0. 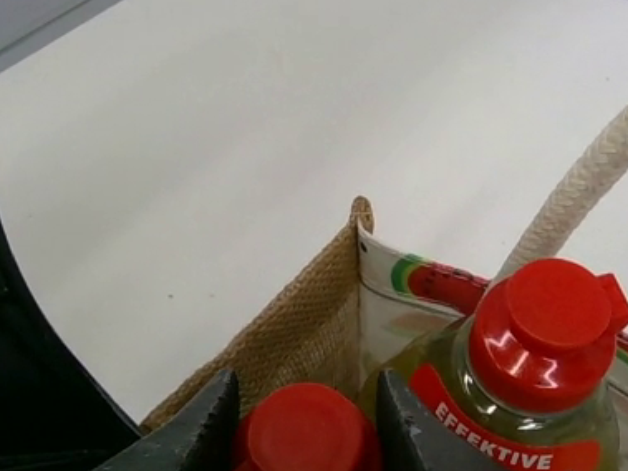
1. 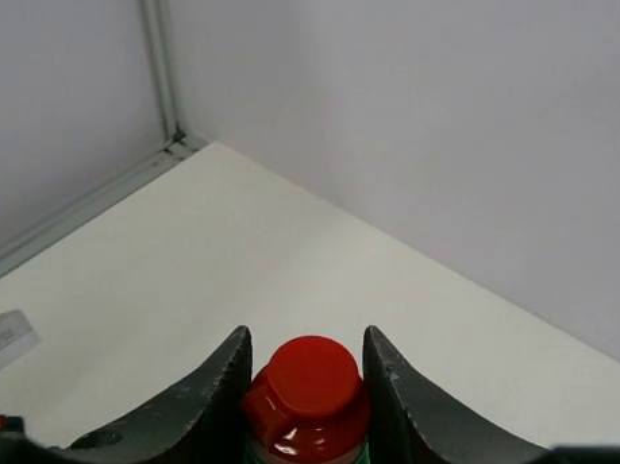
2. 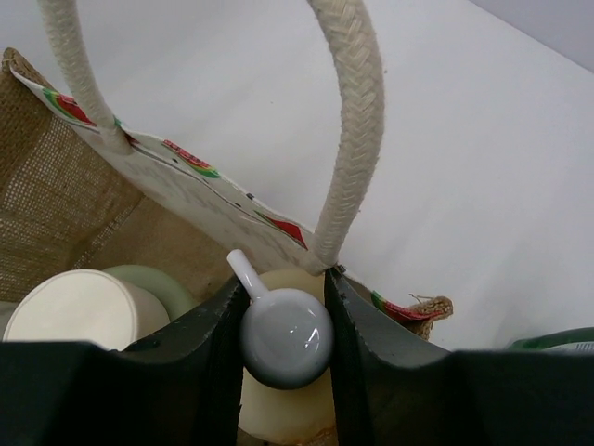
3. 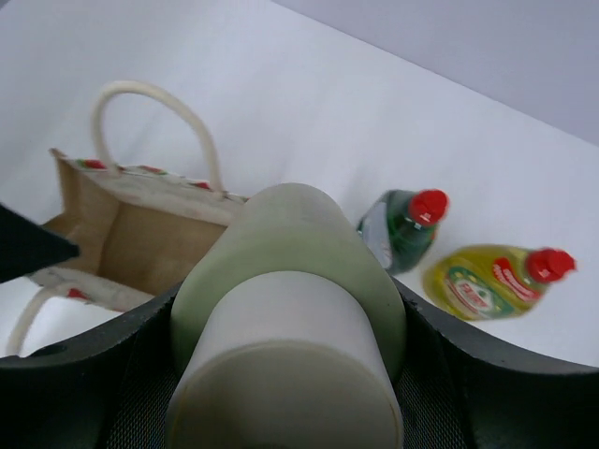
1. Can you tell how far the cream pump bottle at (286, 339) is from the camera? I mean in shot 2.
0.109 m, roughly.
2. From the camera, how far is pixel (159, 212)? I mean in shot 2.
I'd say 0.297 m.
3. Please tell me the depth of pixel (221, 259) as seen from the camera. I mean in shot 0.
Maybe 0.387 m.
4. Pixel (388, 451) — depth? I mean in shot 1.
Somewhere near 0.097 m.
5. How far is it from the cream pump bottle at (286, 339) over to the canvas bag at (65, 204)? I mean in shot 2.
0.165 m
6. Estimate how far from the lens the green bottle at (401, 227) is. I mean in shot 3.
Approximately 0.344 m.
